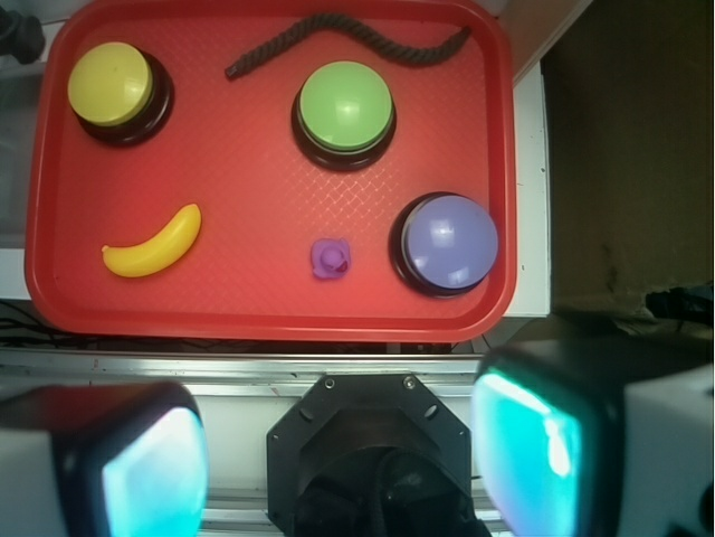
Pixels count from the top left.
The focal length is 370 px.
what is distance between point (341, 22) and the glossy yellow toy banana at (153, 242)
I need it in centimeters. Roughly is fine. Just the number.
25
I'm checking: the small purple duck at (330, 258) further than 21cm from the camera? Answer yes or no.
Yes
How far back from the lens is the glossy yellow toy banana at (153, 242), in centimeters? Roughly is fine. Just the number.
28
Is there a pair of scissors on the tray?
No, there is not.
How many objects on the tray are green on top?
There is one object with a green top on the tray.
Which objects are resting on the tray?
The tray holds a dark rope, yellow, green and purple-blue dome-topped buttons, a toy banana, and a small purple toy.
